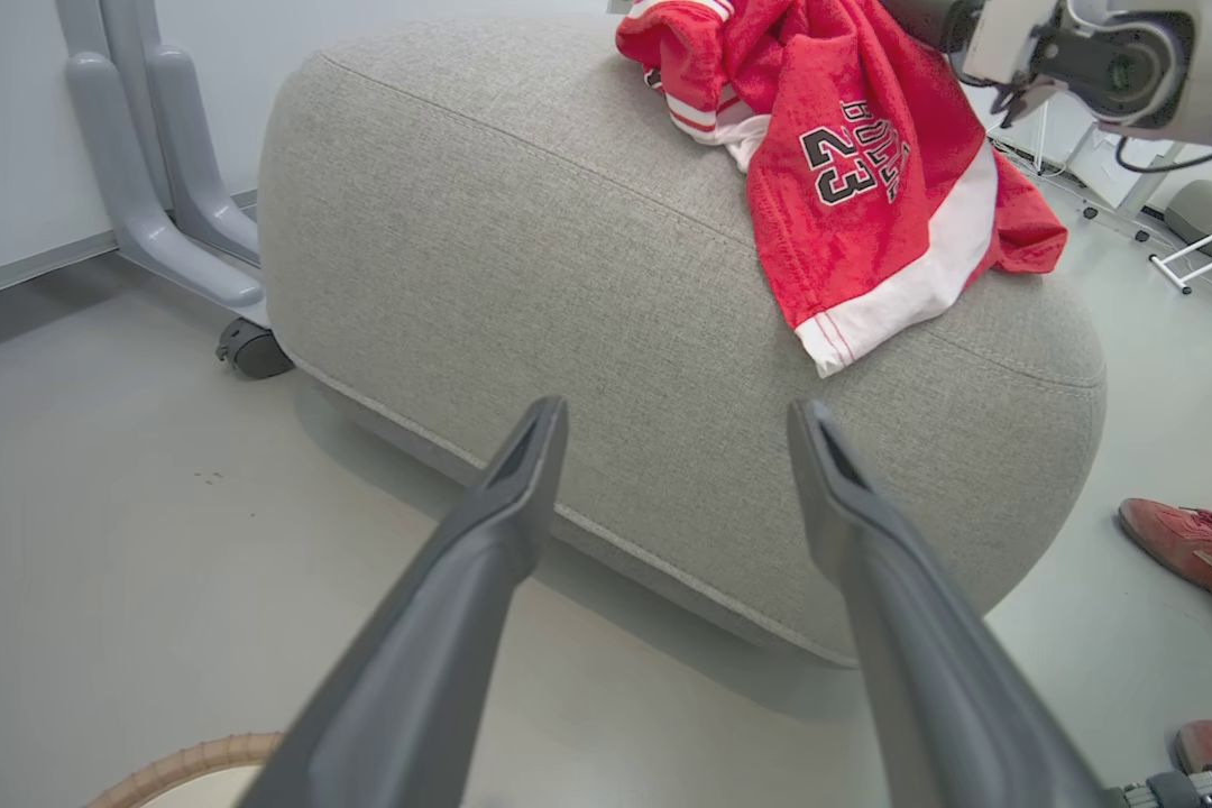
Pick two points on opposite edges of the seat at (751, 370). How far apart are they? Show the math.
True size ≈ 51.7 cm
Edge pixels: (272, 113), (1057, 535)
Size in pixels = √((1057 − 272)² + (535 − 113)²) = 891 px
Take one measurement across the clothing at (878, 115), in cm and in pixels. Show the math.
True size ≈ 12.1 cm
Edge pixels: (748, 196), (951, 70)
Size in pixels = √((951 − 748)² + (196 − 70)²) = 239 px
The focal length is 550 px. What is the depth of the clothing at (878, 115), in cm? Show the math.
Depth = focal length × true size ÷ size in pixels = 550 × 12.1 ÷ 239 = 27.8 cm
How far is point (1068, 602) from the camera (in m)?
0.607
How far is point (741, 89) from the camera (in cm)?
28.5
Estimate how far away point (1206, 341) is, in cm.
156.8
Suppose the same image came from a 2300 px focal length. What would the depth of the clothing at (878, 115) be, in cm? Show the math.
Depth = focal length × true size ÷ size in pixels = 2300 × 12.1 ÷ 239 = 116.4 cm
